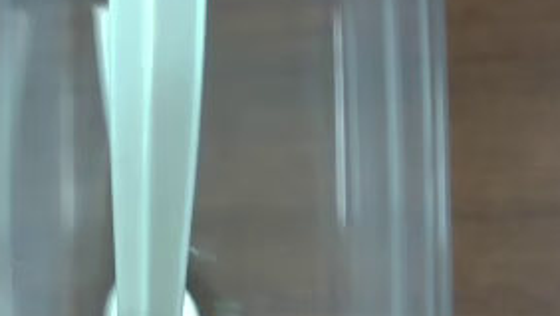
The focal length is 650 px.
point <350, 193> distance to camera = 27.3cm
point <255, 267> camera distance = 27.0cm
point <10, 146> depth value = 26.0cm
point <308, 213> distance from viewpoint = 27.2cm
